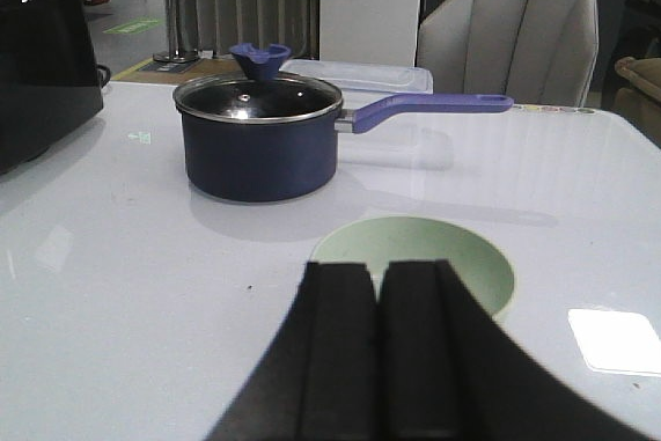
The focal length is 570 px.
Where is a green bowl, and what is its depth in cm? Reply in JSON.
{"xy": [379, 241], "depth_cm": 43.5}
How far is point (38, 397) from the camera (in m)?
0.333
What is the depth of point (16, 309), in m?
0.404
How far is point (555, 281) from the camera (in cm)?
46.6
